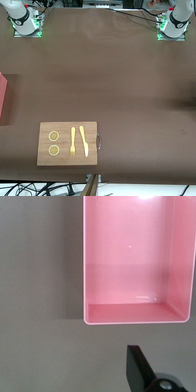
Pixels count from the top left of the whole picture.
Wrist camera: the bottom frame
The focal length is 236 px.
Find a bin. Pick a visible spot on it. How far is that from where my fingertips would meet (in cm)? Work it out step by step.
Where the fingertips would meet: at (59, 349), depth ≈ 16.4 cm
Bin: at (140, 247), depth ≈ 59.3 cm
Ahead = object depth − fingertip depth = 59.3 − 16.4 = 42.9 cm
Right of the fingertips ≈ 17.6 cm
Down from the fingertips ≈ -10.1 cm
Straight-line distance = √(ahead² + right² + down²) = √(42.9² + 17.6² + (-10.1)²) = 47.5 cm
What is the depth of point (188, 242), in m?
0.51
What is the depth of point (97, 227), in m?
0.58
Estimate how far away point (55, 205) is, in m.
0.57
